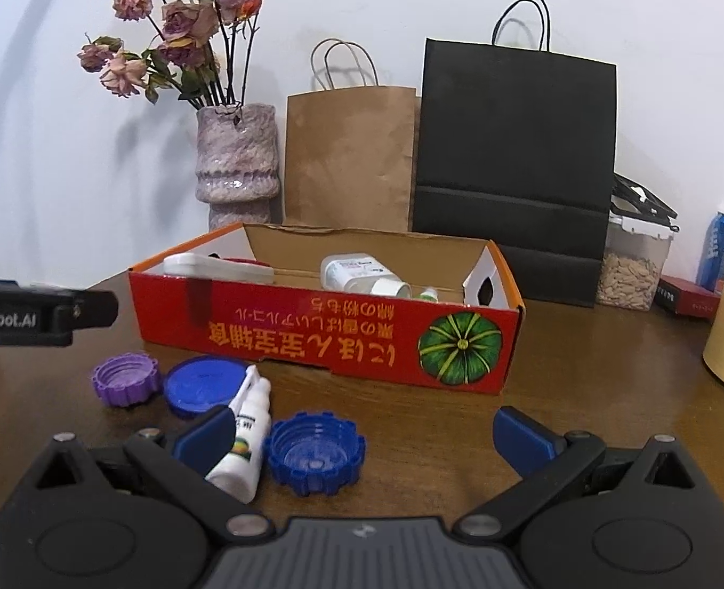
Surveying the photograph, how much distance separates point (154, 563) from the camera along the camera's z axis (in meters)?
0.040

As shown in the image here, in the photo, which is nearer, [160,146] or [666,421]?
[666,421]

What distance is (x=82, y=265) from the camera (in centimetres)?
84.4

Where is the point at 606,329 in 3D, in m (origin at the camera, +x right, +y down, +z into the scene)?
(0.281, 0.038, 0.392)

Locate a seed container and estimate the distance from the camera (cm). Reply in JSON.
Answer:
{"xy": [630, 271], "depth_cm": 43.7}

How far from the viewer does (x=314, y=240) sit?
1.639 feet

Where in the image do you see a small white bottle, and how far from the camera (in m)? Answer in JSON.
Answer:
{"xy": [247, 442], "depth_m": 0.187}

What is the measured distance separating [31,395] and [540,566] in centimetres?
35.6

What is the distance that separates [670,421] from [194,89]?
2.288 ft

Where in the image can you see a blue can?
(716, 251)

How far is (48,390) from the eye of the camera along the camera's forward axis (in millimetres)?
244

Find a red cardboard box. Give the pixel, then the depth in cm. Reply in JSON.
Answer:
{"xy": [332, 324], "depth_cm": 28.0}

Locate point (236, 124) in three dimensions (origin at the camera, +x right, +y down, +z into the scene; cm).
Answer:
(-17.3, -23.8, 49.6)

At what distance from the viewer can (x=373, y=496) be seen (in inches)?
7.36

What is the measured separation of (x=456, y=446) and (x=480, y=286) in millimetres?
211

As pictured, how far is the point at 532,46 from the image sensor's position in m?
0.465

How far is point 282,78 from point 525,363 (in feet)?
1.838

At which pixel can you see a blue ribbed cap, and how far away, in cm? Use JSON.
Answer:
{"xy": [314, 452], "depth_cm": 19.8}

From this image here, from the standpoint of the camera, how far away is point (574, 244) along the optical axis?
44.0 centimetres

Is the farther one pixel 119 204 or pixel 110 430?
pixel 119 204

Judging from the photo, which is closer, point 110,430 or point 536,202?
point 110,430

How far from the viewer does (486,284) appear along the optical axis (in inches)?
14.98
